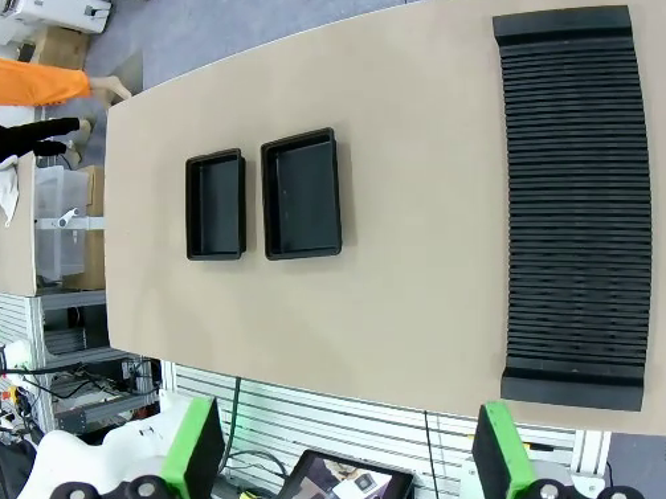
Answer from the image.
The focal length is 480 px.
Quick one: the point at (97, 310) nearer the lens than the point at (665, 171)? (yes/no)
no
Which is closer: the point at (7, 446), the point at (493, 98)?
the point at (493, 98)
What's the depth to the point at (61, 106)? Roughly is fine.
around 299 cm
Distance, the point at (61, 106) to the point at (661, 340)? Roughly is fine.
around 366 cm
Tell me how far into the scene the point at (567, 162) sits, measured from the camera. Roughly is fine.
around 52 cm
